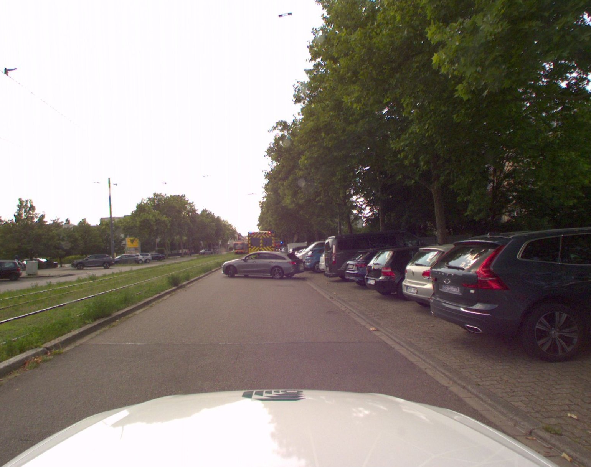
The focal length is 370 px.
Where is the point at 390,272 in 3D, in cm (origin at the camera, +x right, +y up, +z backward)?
(251, -106, -1028)

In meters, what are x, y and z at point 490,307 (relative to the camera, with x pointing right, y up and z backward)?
(2.47, -0.95, -4.95)

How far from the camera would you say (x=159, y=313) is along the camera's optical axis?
873cm

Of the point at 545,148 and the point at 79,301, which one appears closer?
the point at 79,301

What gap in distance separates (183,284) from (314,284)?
557 cm

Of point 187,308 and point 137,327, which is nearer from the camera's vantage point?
point 137,327

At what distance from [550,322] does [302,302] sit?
660 centimetres

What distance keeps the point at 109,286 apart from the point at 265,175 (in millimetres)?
10716

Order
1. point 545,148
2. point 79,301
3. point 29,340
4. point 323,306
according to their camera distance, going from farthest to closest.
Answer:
point 545,148 > point 79,301 > point 323,306 > point 29,340

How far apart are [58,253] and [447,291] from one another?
47.6 meters

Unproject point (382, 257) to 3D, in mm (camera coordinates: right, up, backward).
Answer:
(2578, -740, -11580)

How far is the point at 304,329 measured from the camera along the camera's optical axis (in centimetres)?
699

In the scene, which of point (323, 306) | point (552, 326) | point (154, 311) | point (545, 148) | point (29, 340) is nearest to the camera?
point (552, 326)

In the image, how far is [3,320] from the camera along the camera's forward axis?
26.8ft

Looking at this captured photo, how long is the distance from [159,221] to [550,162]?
51.7 metres

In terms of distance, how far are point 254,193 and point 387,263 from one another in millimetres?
39007

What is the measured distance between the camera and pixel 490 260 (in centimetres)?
514

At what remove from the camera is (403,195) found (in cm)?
3465

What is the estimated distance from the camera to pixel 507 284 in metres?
4.93

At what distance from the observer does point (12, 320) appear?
7938 millimetres

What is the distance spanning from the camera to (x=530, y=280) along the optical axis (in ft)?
16.1

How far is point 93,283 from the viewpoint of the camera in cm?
1785

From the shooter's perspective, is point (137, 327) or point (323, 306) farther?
point (323, 306)
